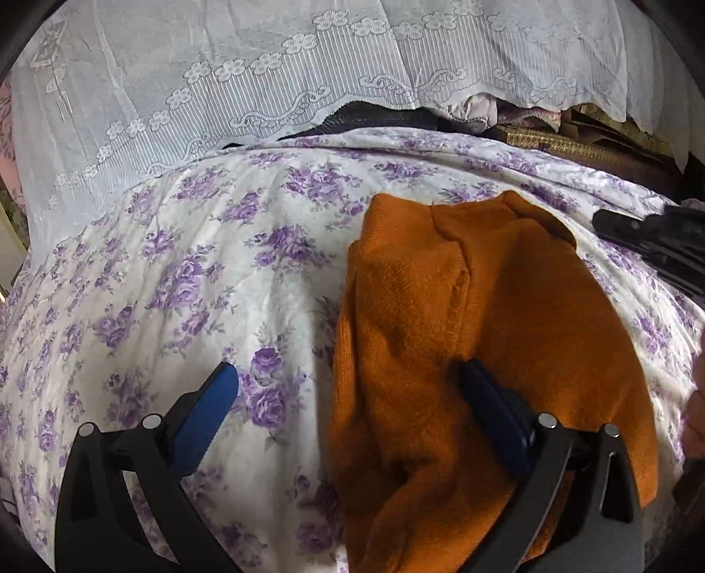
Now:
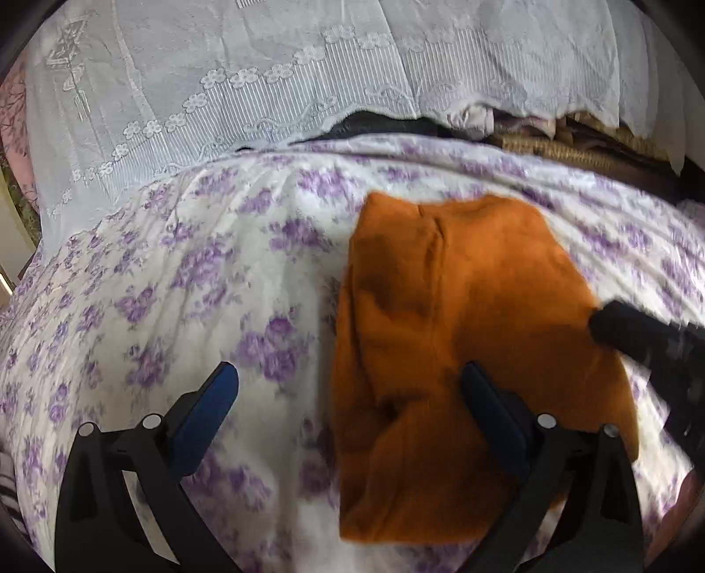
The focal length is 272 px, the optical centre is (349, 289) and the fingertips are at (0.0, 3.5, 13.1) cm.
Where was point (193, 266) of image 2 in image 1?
[171, 283]
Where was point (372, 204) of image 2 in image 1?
[378, 206]
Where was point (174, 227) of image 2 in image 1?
[155, 235]
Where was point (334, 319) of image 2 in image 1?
[329, 349]
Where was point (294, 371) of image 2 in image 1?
[285, 415]
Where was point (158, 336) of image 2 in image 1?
[136, 367]
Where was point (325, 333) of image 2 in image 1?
[319, 367]
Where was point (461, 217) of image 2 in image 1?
[477, 221]
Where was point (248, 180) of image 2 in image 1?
[233, 181]
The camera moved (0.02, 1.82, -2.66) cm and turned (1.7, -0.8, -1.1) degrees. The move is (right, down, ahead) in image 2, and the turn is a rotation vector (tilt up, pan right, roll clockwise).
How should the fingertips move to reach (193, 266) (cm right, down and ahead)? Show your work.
Same point in image 1: (171, 283)
Lens distortion: too large to triangulate
Depth ≈ 21.1 cm
Right of the camera ≈ -13.7 cm
Down from the camera ≈ -2.1 cm
Offset = (right, down, depth) − fingertips = (-13.7, -2.1, 21.1) − (0.0, 3.5, 13.1) = (-13.7, -5.6, 8.0) cm
If I closed now, would that point be between the fingertips? no
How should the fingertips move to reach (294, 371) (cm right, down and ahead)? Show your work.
Same point in image 1: (285, 415)
Lens distortion: too large to triangulate
Depth ≈ 13.8 cm
Right of the camera ≈ -2.9 cm
Down from the camera ≈ 4.4 cm
Offset = (right, down, depth) − fingertips = (-2.9, 4.4, 13.8) − (0.0, 3.5, 13.1) = (-2.9, 0.9, 0.7) cm
If I closed now, would that point be between the fingertips? maybe
